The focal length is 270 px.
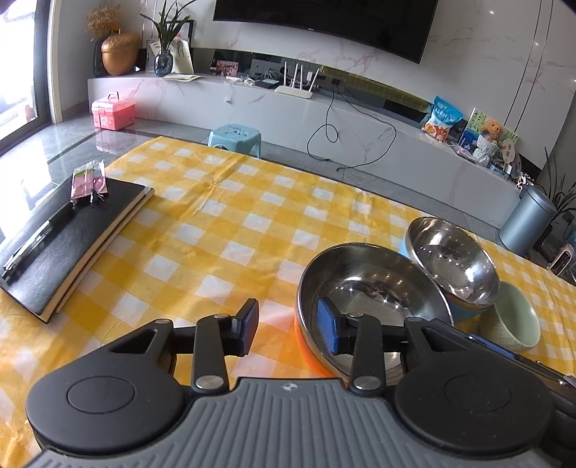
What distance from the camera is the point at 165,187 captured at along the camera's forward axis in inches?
13.08

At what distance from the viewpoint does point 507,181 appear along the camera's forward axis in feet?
3.796

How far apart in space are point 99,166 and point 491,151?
1.720 m

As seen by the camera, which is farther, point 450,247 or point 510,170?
point 510,170

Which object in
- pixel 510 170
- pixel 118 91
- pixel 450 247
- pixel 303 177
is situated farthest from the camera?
pixel 118 91

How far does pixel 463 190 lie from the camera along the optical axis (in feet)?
4.140

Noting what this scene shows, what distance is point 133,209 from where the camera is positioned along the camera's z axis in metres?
0.276

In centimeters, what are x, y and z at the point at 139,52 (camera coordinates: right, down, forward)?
(-106.3, -134.0, 133.3)

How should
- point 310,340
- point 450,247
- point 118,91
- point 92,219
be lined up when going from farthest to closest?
point 118,91, point 450,247, point 92,219, point 310,340

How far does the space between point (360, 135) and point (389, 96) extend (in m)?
0.372

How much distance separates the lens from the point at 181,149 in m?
0.415

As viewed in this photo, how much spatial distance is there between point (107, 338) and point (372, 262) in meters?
0.230

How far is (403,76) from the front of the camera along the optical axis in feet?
3.894

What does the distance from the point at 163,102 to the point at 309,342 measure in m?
1.687

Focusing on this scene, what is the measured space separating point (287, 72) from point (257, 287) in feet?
4.766

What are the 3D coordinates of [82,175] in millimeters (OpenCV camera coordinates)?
(-278, -88, 276)

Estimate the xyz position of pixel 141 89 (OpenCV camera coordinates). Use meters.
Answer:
(-0.934, -0.958, 1.318)

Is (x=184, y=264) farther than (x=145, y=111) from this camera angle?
No

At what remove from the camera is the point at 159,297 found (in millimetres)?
216

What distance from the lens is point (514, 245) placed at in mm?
1146

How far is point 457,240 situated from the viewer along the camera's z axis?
0.263 metres

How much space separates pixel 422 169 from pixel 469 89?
0.605 meters

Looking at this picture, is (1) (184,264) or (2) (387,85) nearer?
(1) (184,264)
